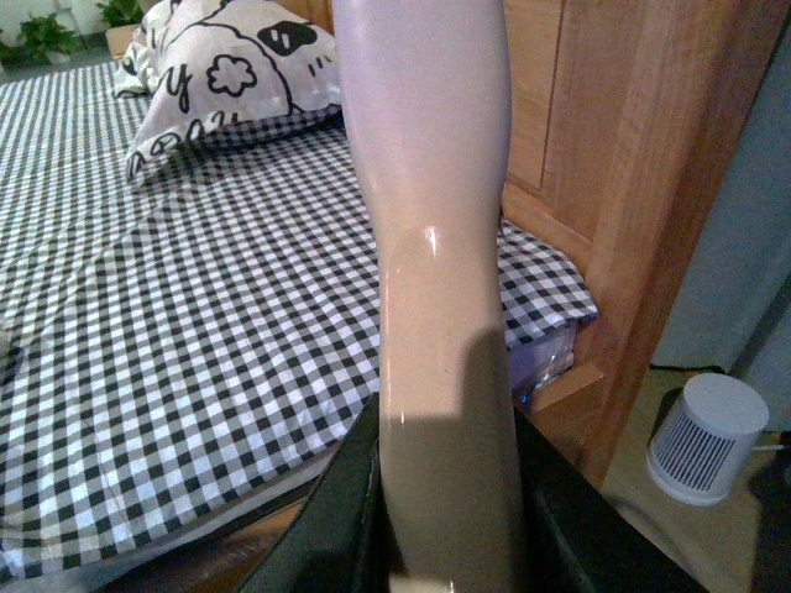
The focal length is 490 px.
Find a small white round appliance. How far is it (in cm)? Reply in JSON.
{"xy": [707, 439], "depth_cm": 75.4}
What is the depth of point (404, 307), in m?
0.09
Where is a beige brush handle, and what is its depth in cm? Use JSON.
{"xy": [433, 222], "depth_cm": 9.1}
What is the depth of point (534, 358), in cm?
46.2
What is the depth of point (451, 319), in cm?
8.3
